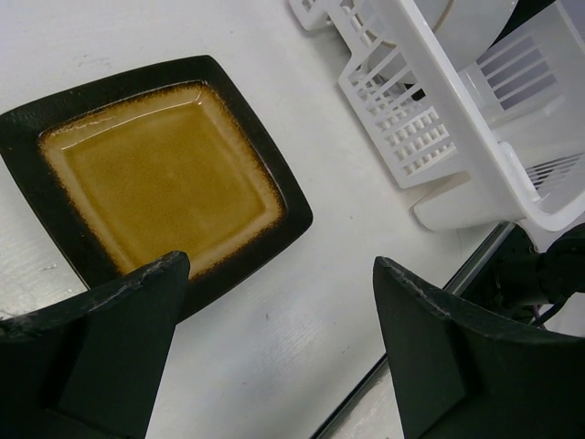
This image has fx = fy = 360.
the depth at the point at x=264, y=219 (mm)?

334 mm

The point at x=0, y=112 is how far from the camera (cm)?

26.9 cm

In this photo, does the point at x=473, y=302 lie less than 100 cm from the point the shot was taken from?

Yes

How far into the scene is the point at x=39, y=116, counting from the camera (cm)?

25.9 cm

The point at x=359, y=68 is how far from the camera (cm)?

40.1 cm

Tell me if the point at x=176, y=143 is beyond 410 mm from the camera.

No

